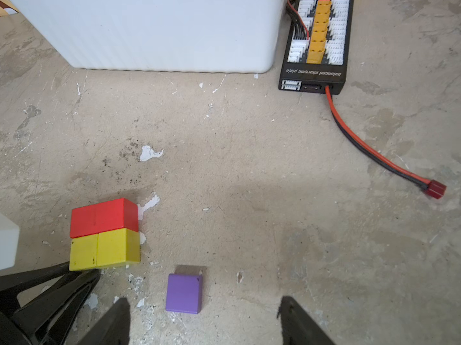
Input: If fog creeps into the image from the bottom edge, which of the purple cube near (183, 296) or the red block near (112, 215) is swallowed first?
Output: the purple cube
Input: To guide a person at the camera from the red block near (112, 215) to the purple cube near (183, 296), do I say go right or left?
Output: right
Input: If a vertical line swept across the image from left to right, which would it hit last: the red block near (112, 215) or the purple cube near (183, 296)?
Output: the purple cube
